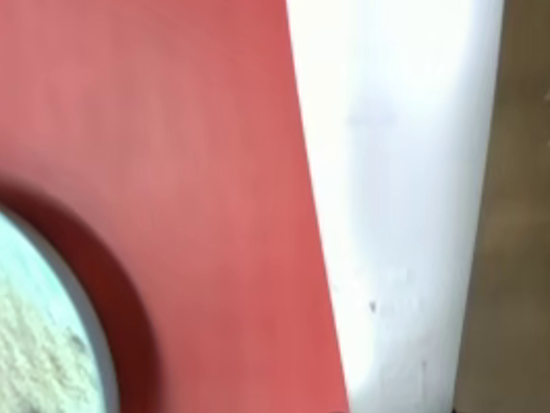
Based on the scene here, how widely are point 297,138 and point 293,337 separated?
7.2cm

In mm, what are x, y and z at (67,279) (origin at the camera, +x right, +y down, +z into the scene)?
(-75, 27, 269)

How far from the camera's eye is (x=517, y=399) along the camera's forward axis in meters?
0.22

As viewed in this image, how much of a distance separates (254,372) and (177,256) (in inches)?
2.06

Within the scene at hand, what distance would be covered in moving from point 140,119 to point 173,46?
0.099 feet

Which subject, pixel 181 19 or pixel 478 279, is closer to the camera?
pixel 478 279

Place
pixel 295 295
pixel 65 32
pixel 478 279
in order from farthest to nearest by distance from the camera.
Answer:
pixel 65 32, pixel 295 295, pixel 478 279

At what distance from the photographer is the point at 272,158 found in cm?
24.5

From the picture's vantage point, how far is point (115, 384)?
273 mm

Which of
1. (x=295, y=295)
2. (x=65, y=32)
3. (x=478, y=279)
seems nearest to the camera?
(x=478, y=279)

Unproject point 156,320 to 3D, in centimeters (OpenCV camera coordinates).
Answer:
(-4.4, 4.4, 27.1)

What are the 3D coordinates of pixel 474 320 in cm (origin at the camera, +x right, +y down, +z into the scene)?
(6.8, 3.9, 22.2)

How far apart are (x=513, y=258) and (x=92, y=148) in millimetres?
165

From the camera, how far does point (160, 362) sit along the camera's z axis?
10.72 inches

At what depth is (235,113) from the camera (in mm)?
250

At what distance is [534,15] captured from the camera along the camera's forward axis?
0.20 meters

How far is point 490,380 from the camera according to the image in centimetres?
22.2

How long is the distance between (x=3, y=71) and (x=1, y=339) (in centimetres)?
10.6

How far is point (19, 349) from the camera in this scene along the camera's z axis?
28.7 centimetres

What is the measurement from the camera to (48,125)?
0.28m

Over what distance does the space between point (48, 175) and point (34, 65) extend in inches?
1.71

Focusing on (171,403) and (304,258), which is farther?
(171,403)
